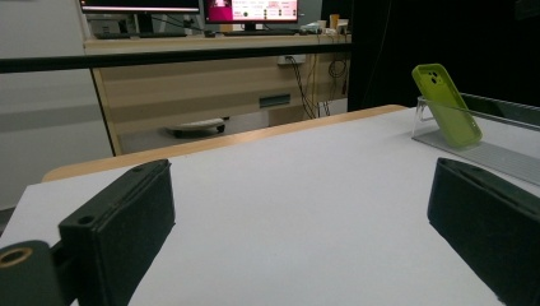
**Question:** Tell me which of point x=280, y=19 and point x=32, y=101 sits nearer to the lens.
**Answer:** Point x=32, y=101

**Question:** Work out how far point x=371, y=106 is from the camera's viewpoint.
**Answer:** 154.9 cm

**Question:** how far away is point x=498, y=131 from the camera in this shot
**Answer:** 36.4 cm

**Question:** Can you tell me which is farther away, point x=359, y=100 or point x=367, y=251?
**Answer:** Point x=359, y=100

